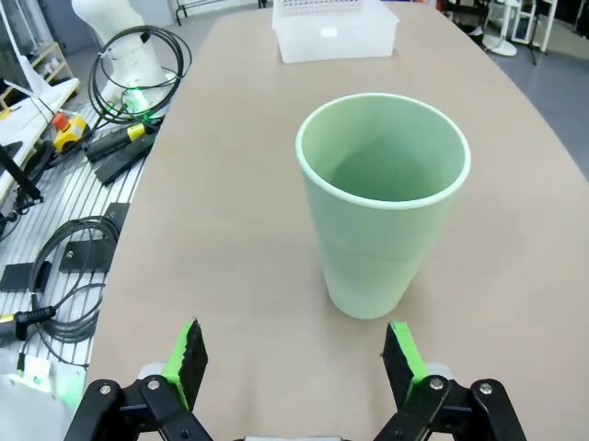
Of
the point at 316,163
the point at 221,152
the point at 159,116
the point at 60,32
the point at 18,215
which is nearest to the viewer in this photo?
the point at 316,163

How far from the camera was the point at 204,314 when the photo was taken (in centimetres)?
28.3

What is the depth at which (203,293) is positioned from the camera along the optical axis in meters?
0.29

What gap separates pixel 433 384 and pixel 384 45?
21.79 inches

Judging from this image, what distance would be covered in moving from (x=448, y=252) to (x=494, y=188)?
11.2 centimetres

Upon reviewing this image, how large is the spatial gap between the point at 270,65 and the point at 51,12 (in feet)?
15.70

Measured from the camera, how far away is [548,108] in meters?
1.77

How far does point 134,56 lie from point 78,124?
228 mm

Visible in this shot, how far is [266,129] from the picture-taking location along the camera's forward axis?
1.394ft

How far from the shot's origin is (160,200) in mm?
371

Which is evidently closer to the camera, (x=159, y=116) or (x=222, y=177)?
(x=222, y=177)

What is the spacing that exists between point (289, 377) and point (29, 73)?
2.978 feet

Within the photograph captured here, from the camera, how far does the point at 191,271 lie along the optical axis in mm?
310

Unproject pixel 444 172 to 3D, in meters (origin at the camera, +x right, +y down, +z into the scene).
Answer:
(0.082, -0.032, 0.169)

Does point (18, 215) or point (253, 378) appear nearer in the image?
point (253, 378)

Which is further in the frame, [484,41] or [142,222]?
[484,41]

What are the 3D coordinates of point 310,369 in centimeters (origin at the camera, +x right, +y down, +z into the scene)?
(1.2, 10.8, 24.7)

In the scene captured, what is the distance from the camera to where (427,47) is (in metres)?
0.54

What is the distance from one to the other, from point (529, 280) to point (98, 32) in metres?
0.88

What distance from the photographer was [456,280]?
0.904 feet

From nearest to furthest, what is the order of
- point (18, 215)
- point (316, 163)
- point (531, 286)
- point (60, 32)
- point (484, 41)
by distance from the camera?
1. point (316, 163)
2. point (531, 286)
3. point (18, 215)
4. point (484, 41)
5. point (60, 32)

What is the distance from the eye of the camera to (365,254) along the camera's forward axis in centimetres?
17.1

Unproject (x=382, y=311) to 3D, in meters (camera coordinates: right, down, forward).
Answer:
(0.069, 0.064, 0.254)
